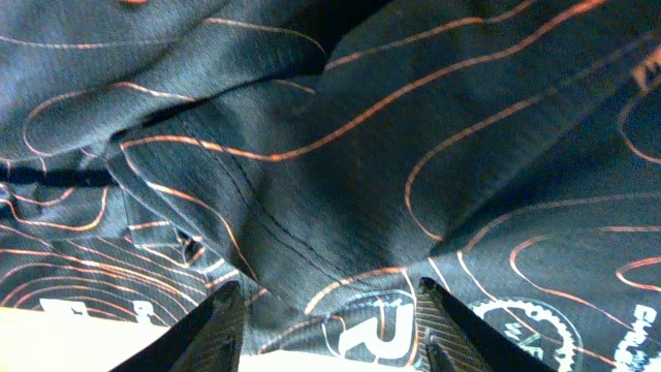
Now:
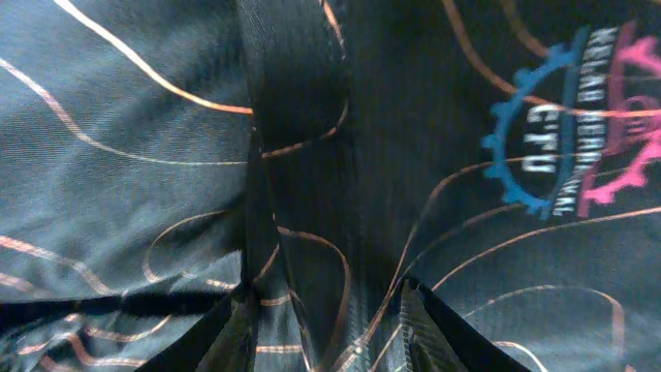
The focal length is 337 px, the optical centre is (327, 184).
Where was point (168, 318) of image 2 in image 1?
[74, 189]
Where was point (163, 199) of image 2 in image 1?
[33, 78]
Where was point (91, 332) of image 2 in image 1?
[17, 198]
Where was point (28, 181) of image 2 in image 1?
out of view
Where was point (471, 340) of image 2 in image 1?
on the gripper
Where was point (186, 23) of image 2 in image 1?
out of view
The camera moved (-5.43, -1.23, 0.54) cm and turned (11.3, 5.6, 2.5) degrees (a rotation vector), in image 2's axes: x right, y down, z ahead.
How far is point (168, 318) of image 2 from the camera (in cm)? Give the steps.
Same point in image 1: (74, 189)
Lens distortion: small
Without the rotation = (74, 189) rotated by (-11.3, -5.6, -2.5) degrees = (12, 273)
Parallax in x = 12 - 168 = -156 px
Pixels from centre = 12 - 327 = -315 px
Depth = (focal length · move right - pixels from centre · move ahead) / parallax = (337 · (-5.43) - (-315) · 0.54) / (-156) = (-1829.91 - (-170.1)) / (-156) = -1659.81 / (-156) = 10.6 cm
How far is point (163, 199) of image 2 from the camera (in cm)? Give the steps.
Same point in image 1: (33, 78)
Lens distortion: small
Without the rotation = (33, 78) rotated by (-11.3, -5.6, -2.5) degrees = (-20, 155)
Parallax in x = -20 - 163 = -183 px
Pixels from centre = -20 - 327 = -347 px
Depth = (focal length · move right - pixels from centre · move ahead) / parallax = (337 · (-5.43) - (-347) · 0.54) / (-183) = (-1829.91 - (-187.38)) / (-183) = -1642.53 / (-183) = 9.0 cm
